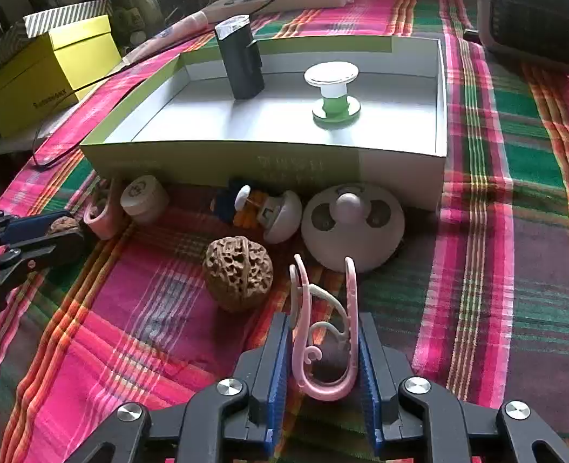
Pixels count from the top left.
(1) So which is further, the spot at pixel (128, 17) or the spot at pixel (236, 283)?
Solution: the spot at pixel (128, 17)
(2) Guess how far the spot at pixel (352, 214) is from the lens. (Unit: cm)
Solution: 13.5 cm
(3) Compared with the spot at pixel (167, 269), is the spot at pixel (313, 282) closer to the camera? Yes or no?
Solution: yes
